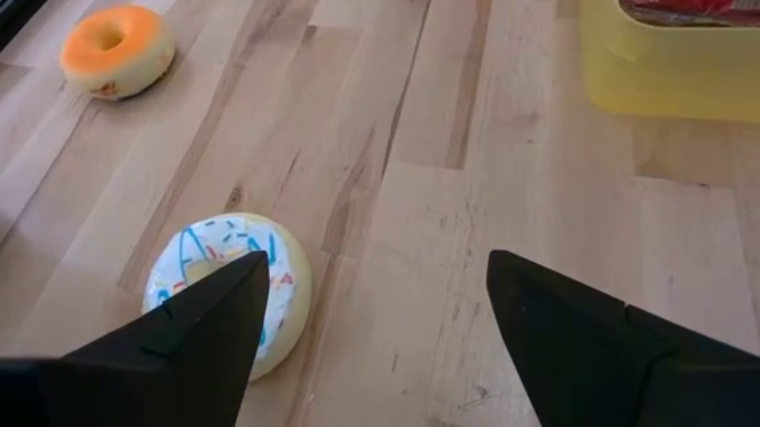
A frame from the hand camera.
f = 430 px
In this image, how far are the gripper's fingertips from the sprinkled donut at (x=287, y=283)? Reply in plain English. Close to 9.5 cm.
